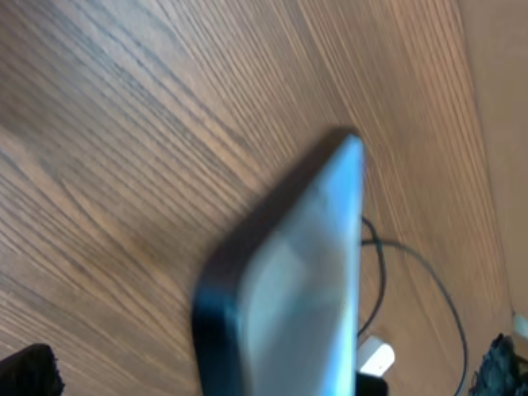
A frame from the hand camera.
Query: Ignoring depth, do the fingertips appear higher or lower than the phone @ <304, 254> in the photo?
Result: lower
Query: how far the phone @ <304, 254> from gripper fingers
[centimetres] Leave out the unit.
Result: 3.0
